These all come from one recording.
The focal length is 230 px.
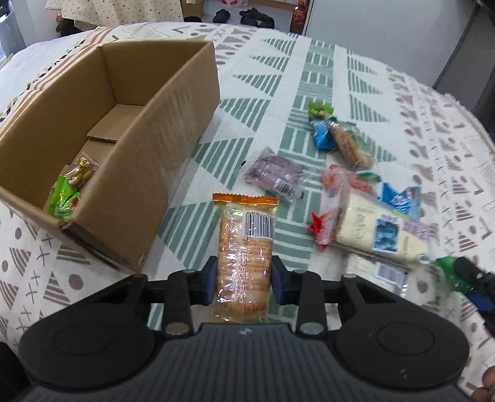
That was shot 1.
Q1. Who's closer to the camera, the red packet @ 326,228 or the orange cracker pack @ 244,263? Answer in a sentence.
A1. The nearer to the camera, of the red packet @ 326,228 and the orange cracker pack @ 244,263, is the orange cracker pack.

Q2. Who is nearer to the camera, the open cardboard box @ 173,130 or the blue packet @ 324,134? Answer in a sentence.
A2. The nearer to the camera, of the open cardboard box @ 173,130 and the blue packet @ 324,134, is the open cardboard box.

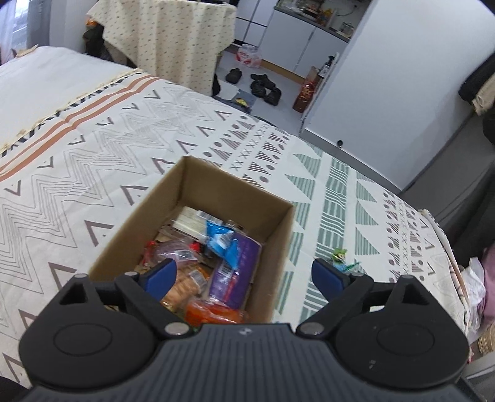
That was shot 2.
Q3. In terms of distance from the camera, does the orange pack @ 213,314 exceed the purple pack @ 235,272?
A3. Nope.

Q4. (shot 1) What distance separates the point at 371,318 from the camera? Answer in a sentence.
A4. From where the picture was taken, the point at 371,318 is about 58 millimeters away.

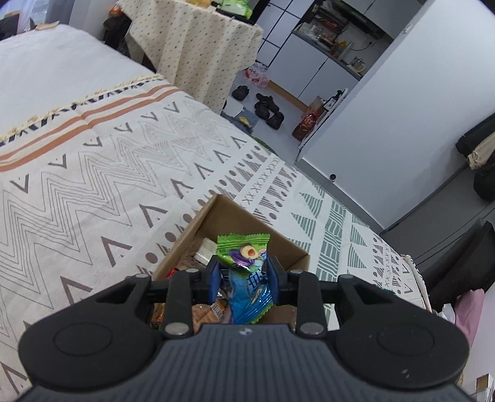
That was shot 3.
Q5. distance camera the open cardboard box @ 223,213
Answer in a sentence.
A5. Seen from the camera, the open cardboard box @ 223,213 lies at a depth of 301 millimeters.

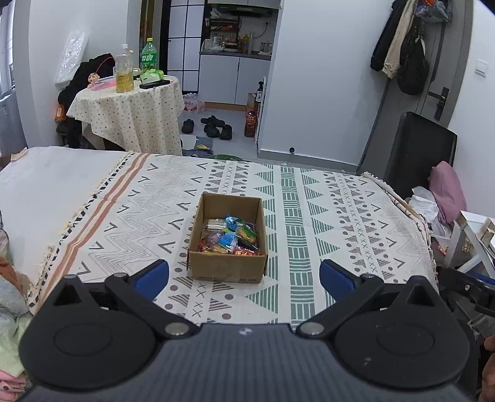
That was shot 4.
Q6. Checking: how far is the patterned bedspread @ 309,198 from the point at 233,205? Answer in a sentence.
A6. The segment joining the patterned bedspread @ 309,198 and the point at 233,205 has a length of 304 millimeters.

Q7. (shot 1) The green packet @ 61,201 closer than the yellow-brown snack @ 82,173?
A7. Yep.

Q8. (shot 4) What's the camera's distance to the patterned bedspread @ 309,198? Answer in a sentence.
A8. Measured from the camera, the patterned bedspread @ 309,198 is 759 millimeters away.

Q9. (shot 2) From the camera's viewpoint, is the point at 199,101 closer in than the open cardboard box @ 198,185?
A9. Nope.

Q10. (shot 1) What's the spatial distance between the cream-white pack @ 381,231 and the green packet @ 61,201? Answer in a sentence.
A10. Measured in 3D, the distance from the cream-white pack @ 381,231 to the green packet @ 61,201 is 269 millimeters.

